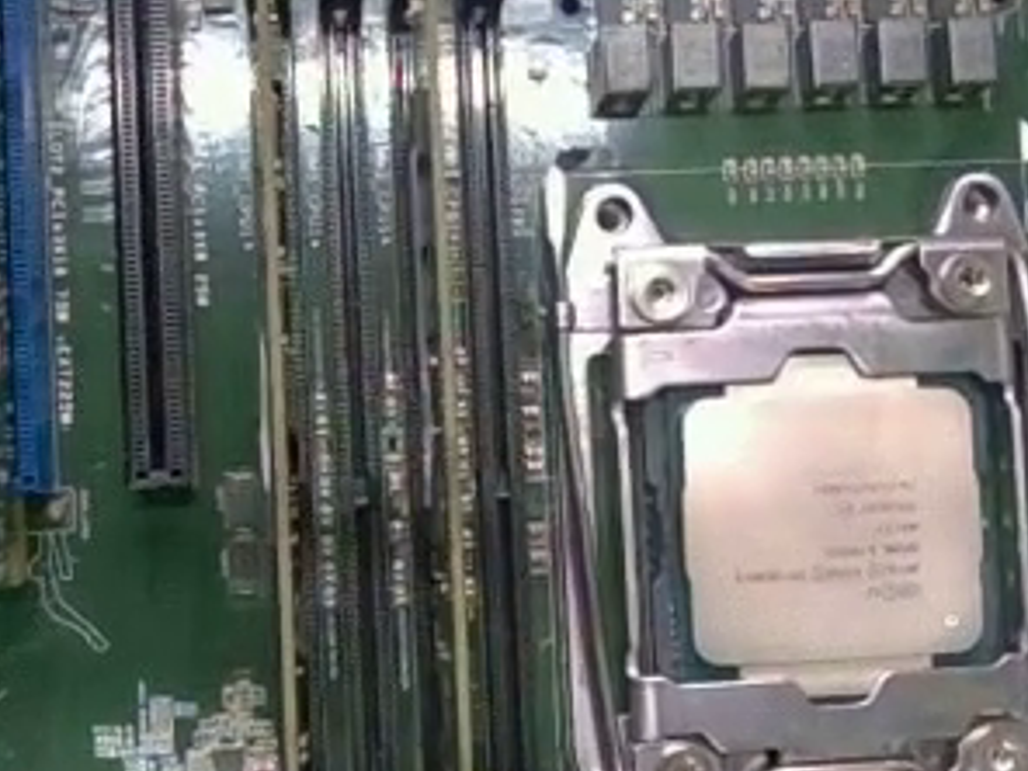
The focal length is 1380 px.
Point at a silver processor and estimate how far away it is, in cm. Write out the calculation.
Pixel: (824, 519)
Opposite edges: (826, 355), (839, 677)
Size in pixels = √((839 - 826)² + (677 - 355)²) = 322 px
Actual size ≈ 4.7 cm
Depth = focal length · actual size / size in pixels = 1380 · 4.7 / 322 = 20.1 cm
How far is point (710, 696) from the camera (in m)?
0.197
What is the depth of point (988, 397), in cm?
20.4
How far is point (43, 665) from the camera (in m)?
0.200
